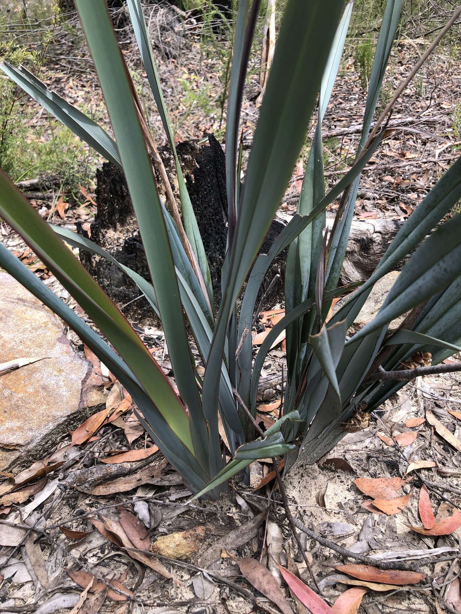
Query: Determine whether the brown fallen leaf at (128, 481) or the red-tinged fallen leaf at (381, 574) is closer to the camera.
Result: The red-tinged fallen leaf
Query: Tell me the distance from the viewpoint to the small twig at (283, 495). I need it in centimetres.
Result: 60.4 centimetres
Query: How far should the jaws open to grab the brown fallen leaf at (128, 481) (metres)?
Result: 0.020 metres
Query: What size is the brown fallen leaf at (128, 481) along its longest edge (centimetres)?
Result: 12.1 centimetres
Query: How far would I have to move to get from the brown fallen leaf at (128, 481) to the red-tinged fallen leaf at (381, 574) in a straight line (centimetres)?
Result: 34.0 centimetres
